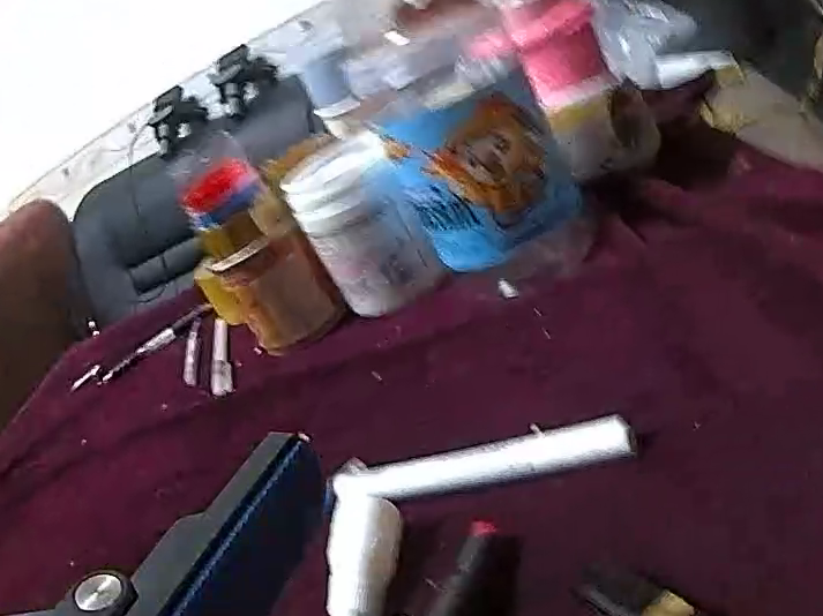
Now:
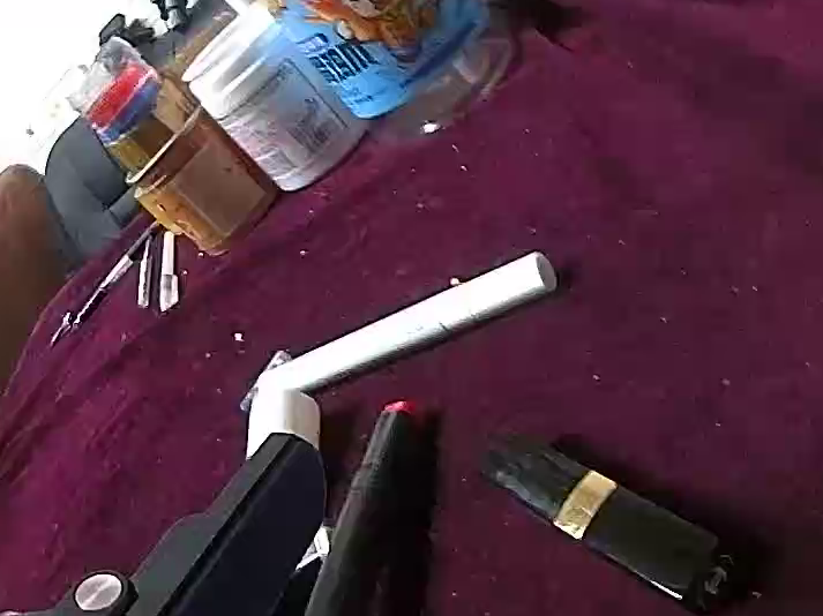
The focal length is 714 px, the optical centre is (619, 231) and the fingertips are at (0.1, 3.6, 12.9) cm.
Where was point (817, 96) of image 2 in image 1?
out of view
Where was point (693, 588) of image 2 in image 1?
out of view
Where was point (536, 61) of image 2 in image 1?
[620, 250]
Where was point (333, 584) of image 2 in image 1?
out of view
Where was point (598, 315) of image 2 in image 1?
[672, 480]
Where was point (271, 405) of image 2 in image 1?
[355, 511]
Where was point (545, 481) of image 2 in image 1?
[625, 596]
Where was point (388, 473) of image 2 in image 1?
[476, 580]
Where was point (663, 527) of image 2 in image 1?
out of view
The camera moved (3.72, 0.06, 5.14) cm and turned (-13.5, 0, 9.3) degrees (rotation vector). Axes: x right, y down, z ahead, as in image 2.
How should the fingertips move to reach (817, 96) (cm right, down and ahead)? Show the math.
Match in image 1: out of view, so can't triangulate
Depth by eye ≈ 20.6 cm
Right of the camera ≈ 6.0 cm
Down from the camera ≈ -4.1 cm
From the fingertips = (right, down, depth) - fingertips = (6.0, -4.1, 20.6) - (0.1, 3.6, 12.9) = (5.9, -7.7, 7.7) cm
Would the fingertips close on that exact spot? no
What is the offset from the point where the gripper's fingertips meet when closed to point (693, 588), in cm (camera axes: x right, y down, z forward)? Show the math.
Match in image 1: out of view, so can't triangulate
Depth by eye ≈ 13.5 cm
Right of the camera ≈ 1.5 cm
Down from the camera ≈ 7.5 cm
From the fingertips = (right, down, depth) - fingertips = (1.5, 7.5, 13.5) - (0.1, 3.6, 12.9) = (1.4, 3.9, 0.6) cm
Would the fingertips close on that exact spot? no
